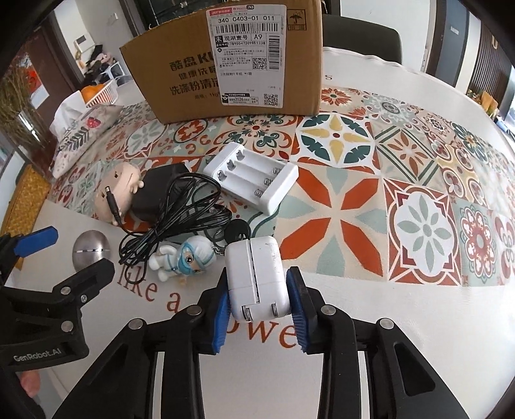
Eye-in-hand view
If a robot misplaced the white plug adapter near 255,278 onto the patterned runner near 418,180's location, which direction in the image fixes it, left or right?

left

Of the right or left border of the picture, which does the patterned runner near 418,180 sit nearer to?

right

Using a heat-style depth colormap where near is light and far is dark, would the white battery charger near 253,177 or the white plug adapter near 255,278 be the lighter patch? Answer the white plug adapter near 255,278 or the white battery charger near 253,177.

the white plug adapter

